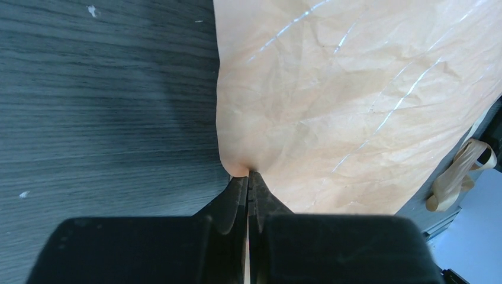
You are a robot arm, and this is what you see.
Is the paper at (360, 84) right of the gripper or left of it? I'm going with right.
Would the hand remain short of the paper following a 10cm forward move along its axis? Yes or no? no
